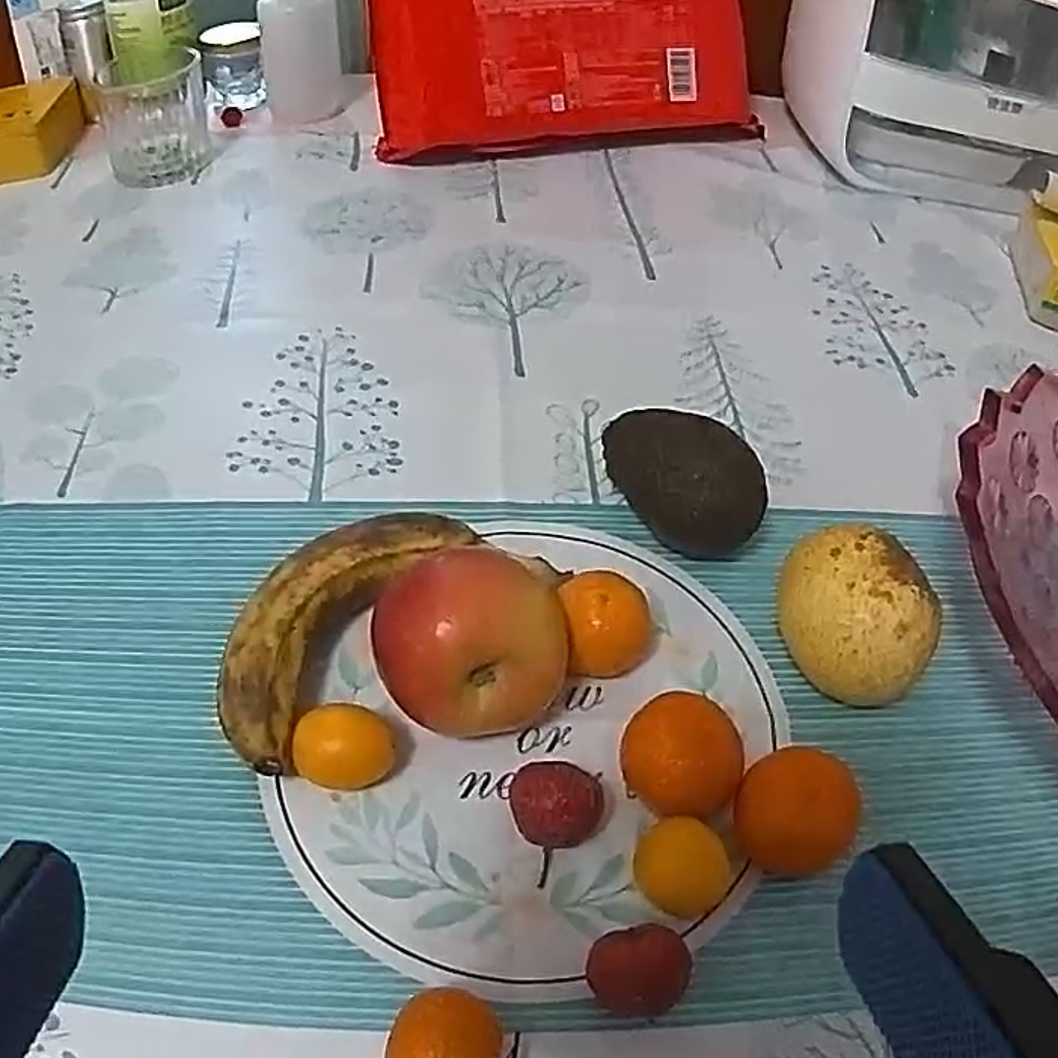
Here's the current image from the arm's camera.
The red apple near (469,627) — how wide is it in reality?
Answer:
The red apple near (469,627): about 67 millimetres.
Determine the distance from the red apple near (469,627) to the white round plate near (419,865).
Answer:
Somewhere around 87 millimetres.
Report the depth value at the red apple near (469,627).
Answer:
The depth is 314 millimetres.
